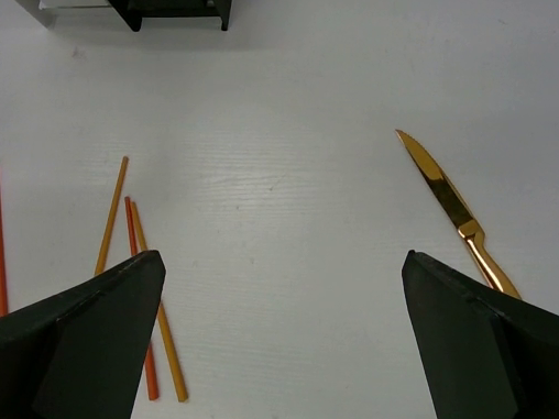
Prompt: I need to know: is the gold knife at (440, 187) over 0.5 m from the camera? Write 1 for yes and 0 for no.
Response: 0

Prompt: I need to know: is the spot at (205, 409) over 0.24 m from the camera? Write 1 for yes and 0 for no.
Response: 1

Prompt: I need to know: is the spot at (407, 124) over 0.8 m from the camera? Write 1 for yes and 0 for no.
Response: 0

Prompt: I need to know: is the spot at (333, 125) over 0.3 m from the camera? Write 1 for yes and 0 for no.
Response: 1

